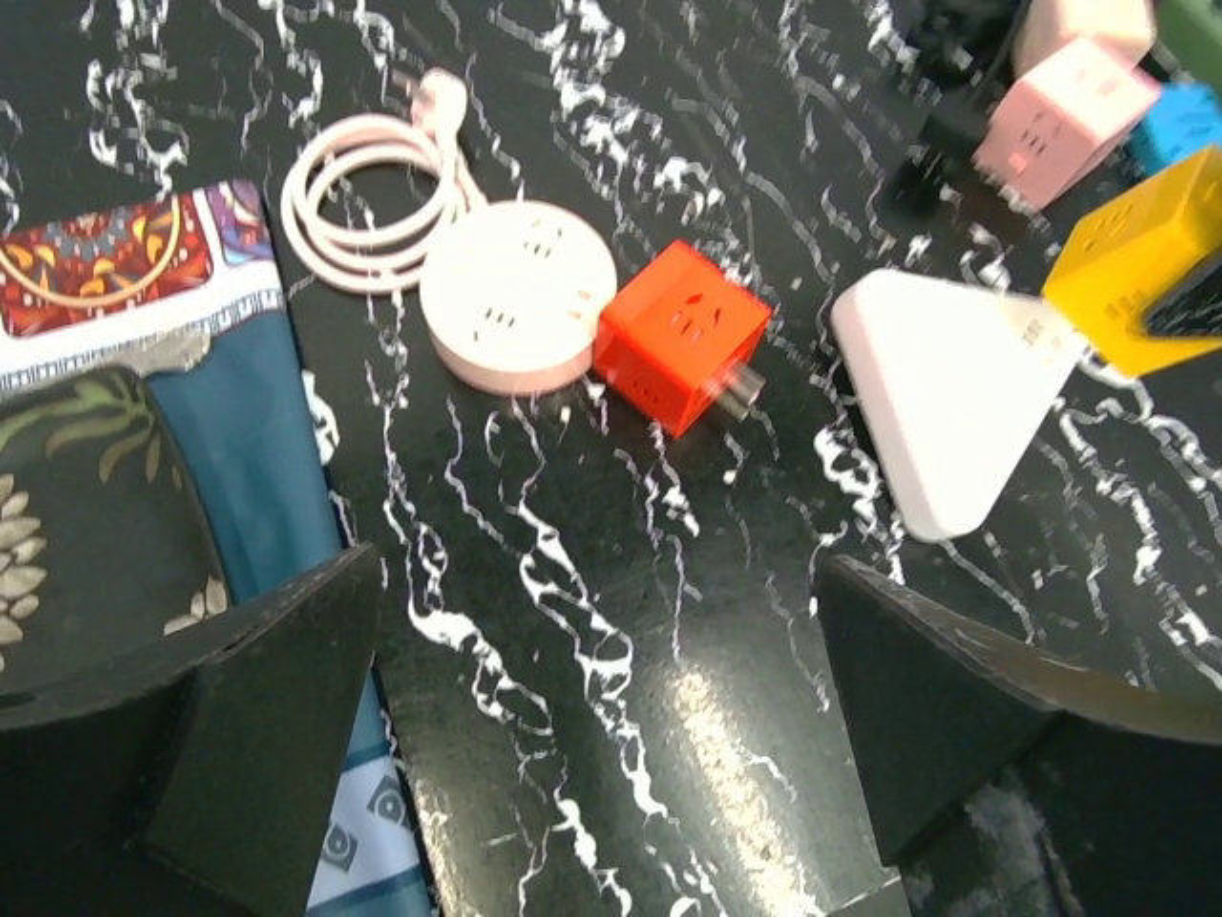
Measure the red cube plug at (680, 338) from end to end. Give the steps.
Actual size ≈ 7.7 cm
Edges: (630, 402), (727, 279)
Size in pixels = √((727 - 630)² + (402 - 279)²) = 157 px
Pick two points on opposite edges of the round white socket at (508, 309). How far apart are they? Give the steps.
Actual size ≈ 10.7 cm
Edges: (481, 390), (546, 202)
Size in pixels = √((546 - 481)² + (390 - 202)²) = 199 px
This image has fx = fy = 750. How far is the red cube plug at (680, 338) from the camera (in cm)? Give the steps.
Distance from the camera = focal length × actual size / size in pixels = 750 × 7.7 / 157 = 36.8 cm
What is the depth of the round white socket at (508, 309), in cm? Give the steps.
Distance from the camera = focal length × actual size / size in pixels = 750 × 10.7 / 199 = 40.3 cm
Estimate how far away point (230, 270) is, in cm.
39.3
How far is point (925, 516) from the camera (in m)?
0.357
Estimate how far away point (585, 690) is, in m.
0.341
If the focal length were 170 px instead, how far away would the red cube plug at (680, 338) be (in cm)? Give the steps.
Distance from the camera = focal length × actual size / size in pixels = 170 × 7.7 / 157 = 8.3 cm
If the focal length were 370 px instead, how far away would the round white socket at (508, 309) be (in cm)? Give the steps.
Distance from the camera = focal length × actual size / size in pixels = 370 × 10.7 / 199 = 19.9 cm
